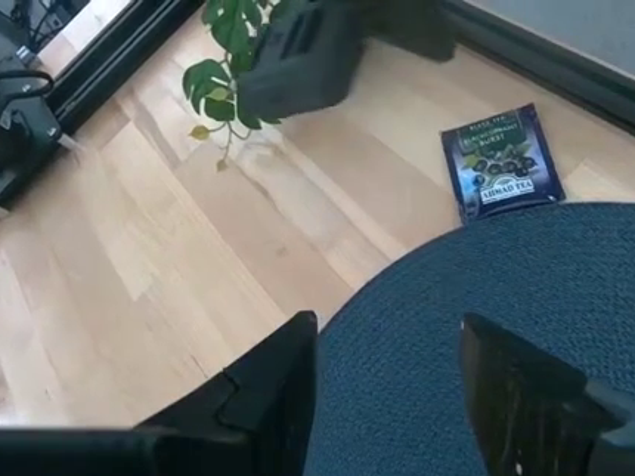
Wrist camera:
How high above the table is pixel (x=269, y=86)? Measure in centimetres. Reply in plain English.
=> Its height is 16.9 centimetres.
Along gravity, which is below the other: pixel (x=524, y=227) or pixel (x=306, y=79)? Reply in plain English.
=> Pixel (x=524, y=227) is lower.
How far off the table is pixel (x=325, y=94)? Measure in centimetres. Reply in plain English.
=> Its height is 16.7 centimetres.
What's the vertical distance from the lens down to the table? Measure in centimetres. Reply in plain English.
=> It's 29.1 centimetres up.
